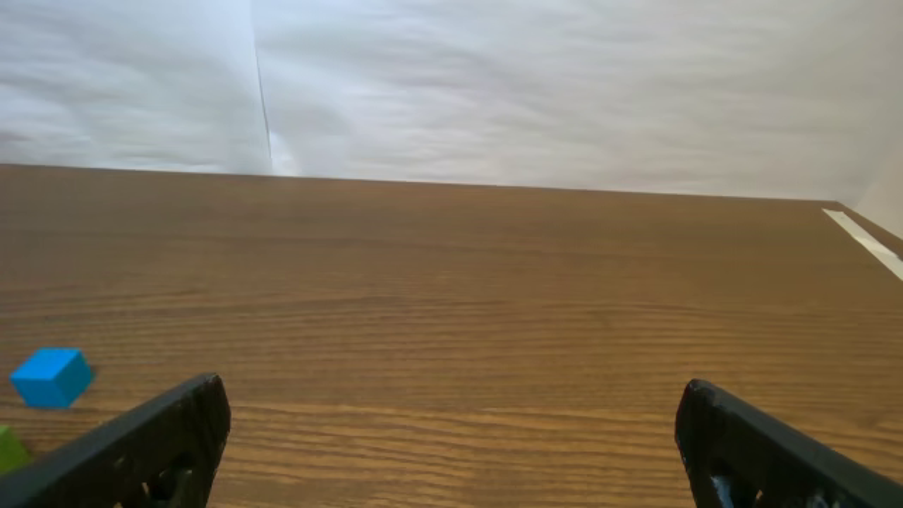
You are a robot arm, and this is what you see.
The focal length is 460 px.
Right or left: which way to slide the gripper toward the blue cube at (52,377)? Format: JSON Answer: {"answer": "left"}
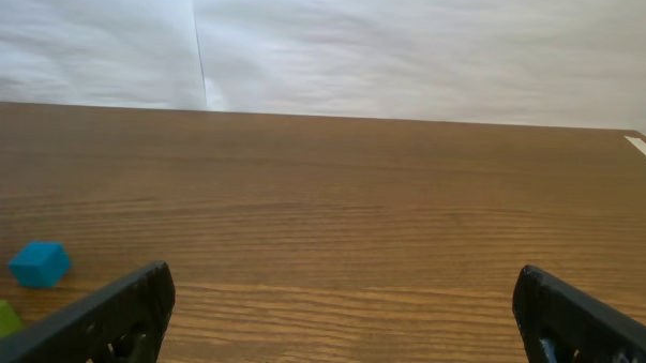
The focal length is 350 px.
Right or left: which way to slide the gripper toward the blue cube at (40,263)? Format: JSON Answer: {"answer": "left"}
